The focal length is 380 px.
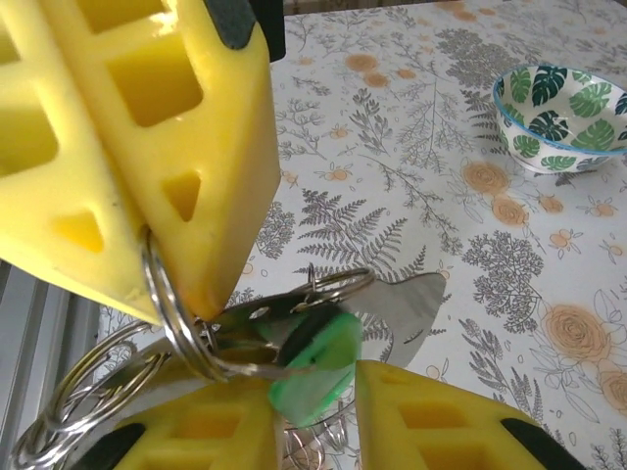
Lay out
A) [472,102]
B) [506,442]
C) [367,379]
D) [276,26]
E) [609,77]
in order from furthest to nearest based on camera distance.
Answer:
[609,77]
[472,102]
[276,26]
[367,379]
[506,442]

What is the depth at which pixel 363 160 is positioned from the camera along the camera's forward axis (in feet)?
1.156

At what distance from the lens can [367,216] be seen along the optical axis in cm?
31.1

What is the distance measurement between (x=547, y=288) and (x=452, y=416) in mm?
248

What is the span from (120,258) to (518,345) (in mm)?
263

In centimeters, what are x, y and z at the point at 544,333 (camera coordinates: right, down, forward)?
(15.1, 6.6, 25.1)

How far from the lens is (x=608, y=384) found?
0.232 m

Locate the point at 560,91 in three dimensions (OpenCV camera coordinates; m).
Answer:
(0.231, -0.135, 0.357)

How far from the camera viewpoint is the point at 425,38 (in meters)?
0.497

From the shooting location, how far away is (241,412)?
0.069 metres

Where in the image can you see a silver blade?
(421,305)

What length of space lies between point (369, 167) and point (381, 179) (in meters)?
0.017

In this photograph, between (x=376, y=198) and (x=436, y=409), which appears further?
(x=376, y=198)

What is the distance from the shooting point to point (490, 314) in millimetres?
259

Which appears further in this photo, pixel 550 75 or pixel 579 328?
pixel 550 75

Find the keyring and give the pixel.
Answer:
(171, 313)

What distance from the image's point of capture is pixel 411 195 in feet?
1.069

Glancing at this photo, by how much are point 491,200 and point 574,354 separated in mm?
135

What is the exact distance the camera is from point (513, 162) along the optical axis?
1.159 ft
